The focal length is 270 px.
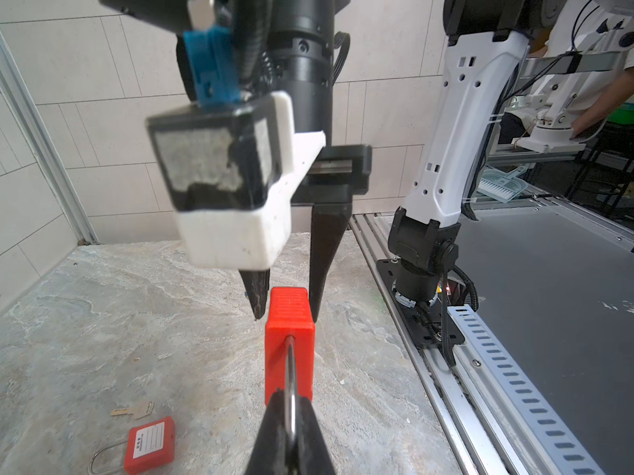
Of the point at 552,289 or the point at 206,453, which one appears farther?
the point at 552,289

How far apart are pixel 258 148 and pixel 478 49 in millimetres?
344

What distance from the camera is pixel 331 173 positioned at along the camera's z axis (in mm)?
153

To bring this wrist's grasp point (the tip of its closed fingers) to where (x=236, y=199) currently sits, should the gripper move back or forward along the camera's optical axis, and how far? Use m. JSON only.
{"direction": "back", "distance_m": 0.019}

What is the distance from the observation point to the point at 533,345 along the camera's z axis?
414 mm

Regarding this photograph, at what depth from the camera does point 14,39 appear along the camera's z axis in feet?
1.546

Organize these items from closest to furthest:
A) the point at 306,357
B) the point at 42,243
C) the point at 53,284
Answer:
the point at 306,357
the point at 53,284
the point at 42,243

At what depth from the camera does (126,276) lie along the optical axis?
20.62 inches

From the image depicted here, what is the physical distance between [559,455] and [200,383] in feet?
1.352

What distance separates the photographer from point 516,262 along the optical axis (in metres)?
0.581

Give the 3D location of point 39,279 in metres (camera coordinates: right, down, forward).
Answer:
(-0.631, 0.088, 0.522)

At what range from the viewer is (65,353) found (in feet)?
1.192

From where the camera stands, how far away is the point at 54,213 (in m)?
0.582

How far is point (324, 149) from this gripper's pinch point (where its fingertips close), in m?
0.116

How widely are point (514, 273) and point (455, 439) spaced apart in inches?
14.11

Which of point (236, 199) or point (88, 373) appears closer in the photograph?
point (236, 199)

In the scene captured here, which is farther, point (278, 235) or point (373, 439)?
point (373, 439)

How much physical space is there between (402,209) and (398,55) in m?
0.367

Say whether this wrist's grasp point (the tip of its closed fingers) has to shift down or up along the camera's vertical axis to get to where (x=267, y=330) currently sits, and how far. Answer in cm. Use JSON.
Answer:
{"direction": "up", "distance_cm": 2.0}

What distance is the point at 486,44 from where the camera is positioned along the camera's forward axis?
0.308 metres

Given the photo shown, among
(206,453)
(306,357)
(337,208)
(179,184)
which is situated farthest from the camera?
(206,453)

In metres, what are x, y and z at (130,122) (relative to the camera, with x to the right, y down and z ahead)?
(-0.429, -0.247, 0.573)

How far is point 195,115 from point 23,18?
2.492 feet

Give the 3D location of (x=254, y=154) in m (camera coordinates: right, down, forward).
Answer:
(-0.017, -0.020, 0.068)

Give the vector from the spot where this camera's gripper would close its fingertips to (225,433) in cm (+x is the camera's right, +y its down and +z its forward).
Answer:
(-9.5, 16.1, 20.1)

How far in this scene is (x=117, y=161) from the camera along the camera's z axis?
0.606 meters

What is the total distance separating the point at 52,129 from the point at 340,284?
72.6cm
